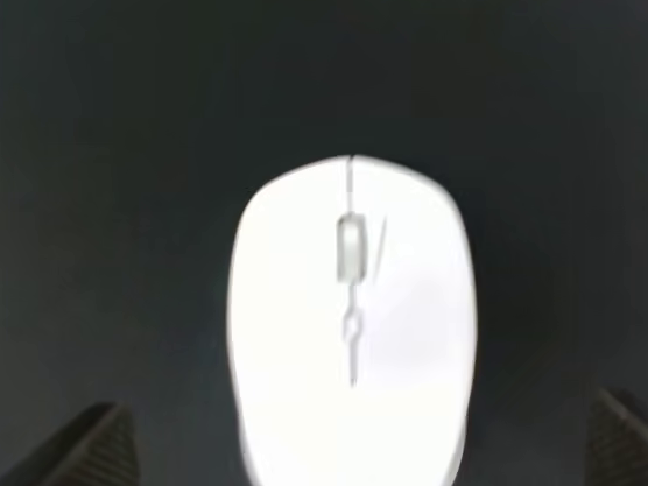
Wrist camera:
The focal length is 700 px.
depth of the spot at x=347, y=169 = 0.197 meters.
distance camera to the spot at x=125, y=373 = 0.204 meters.
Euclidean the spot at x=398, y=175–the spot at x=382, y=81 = 0.027 meters.
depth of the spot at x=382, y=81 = 0.197 meters.
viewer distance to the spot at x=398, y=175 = 0.197 meters.
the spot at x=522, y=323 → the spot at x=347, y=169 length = 0.067 meters.
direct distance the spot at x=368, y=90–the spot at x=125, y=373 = 0.107 meters.
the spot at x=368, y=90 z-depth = 0.197 meters.
